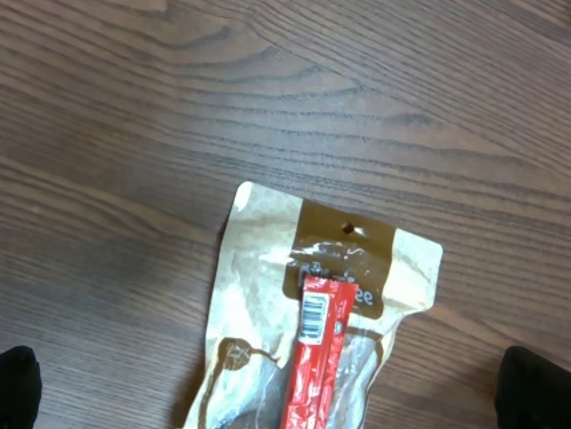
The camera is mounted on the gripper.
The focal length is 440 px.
To line up with the small barcode at column 314, row 312, the gripper must shift right.
Only counting the approach direction, the small barcode at column 314, row 312 is forward of the fingertip plane by 0.14 metres.
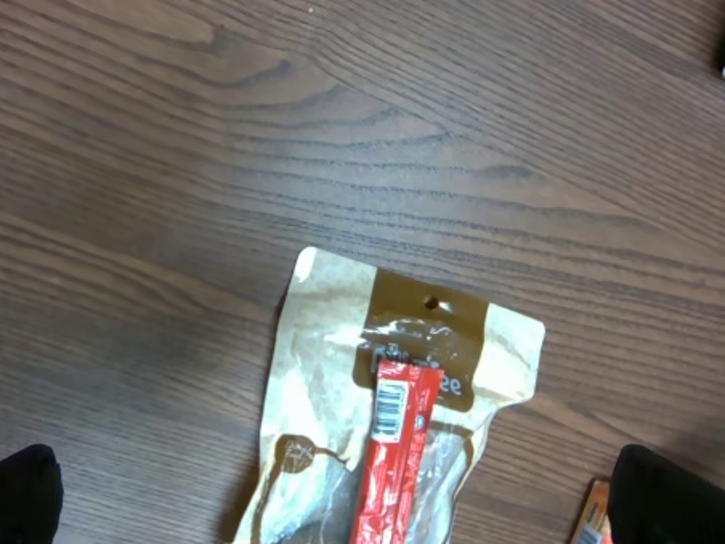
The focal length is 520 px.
To line up with the small barcode at column 390, row 406, the gripper must shift right.
Only counting the approach direction, the small barcode at column 390, row 406 is forward of the fingertip plane by 0.14 metres.
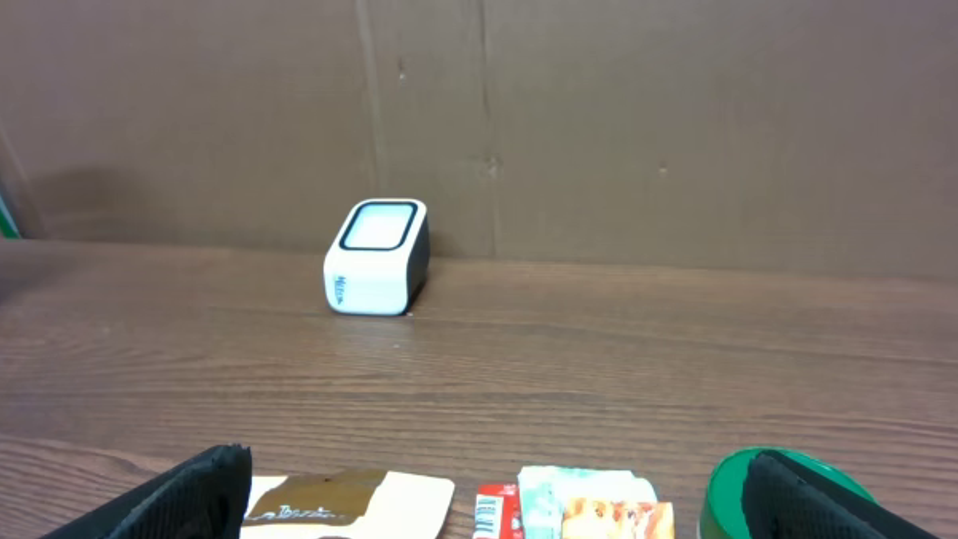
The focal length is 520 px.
Only counting the approach direction, the printed barcode is forward of the fingertip plane by 0.15 metres.
